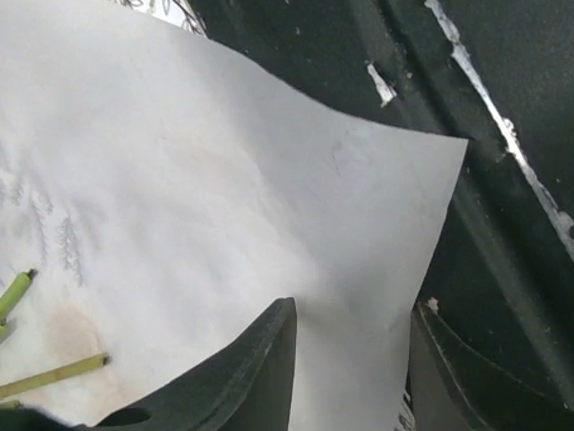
Give me the range from the camera to the surface at (258,395).
9.2 cm.
How far is the surface at (45,28) from where the picture was taken?
20.0 cm.
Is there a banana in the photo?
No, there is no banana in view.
the surface at (73,66) further from lens than the surface at (247,264)
Yes.
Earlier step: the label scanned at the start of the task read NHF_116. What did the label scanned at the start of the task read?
NHF_116
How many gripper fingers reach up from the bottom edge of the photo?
Two fingers
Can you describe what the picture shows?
Two dark gripper fingers are at the edge of a large white sheet on a dark, scuffed surface, with some green stem-like pieces at the lower left.
Find the distance between the surface at (332,348) and the camera.
15.7 cm.
